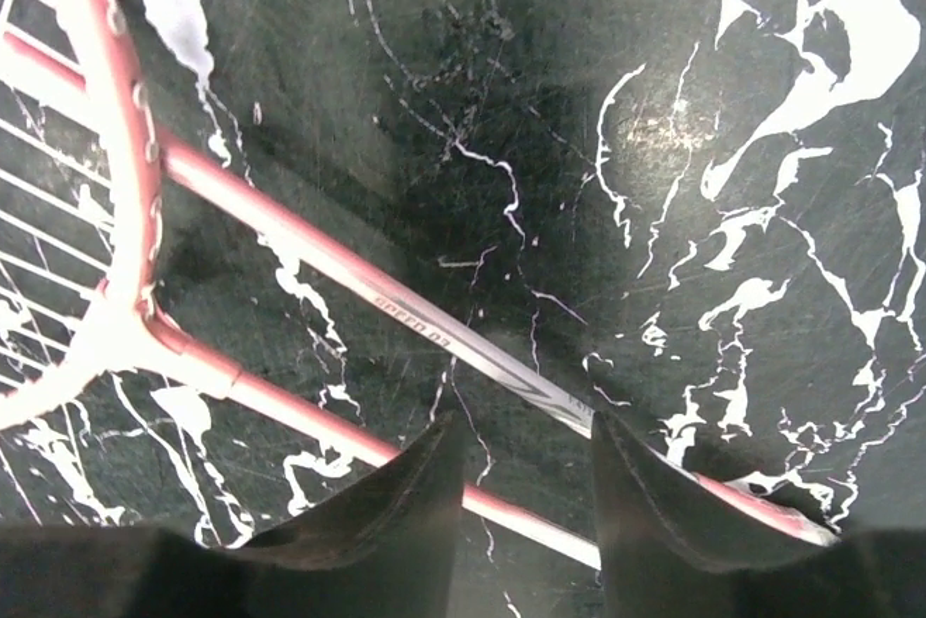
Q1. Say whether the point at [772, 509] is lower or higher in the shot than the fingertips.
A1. lower

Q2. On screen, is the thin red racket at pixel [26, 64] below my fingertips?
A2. no

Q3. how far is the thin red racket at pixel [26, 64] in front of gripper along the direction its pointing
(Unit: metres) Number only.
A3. 0.031

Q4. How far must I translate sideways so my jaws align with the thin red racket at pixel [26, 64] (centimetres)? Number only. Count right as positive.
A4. -9.3

